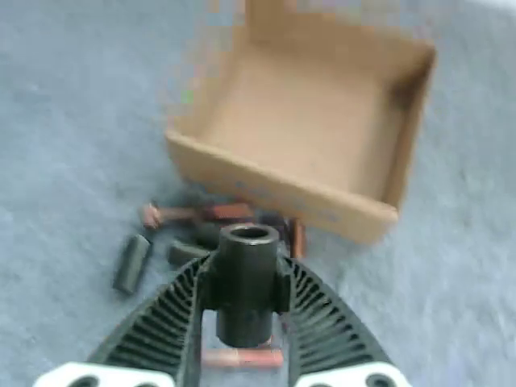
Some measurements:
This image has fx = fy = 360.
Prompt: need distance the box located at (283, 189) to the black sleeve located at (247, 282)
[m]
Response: 0.128 m.

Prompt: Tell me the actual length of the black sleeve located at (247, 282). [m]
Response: 0.038 m.

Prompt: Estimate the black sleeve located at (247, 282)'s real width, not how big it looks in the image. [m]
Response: 0.018 m.

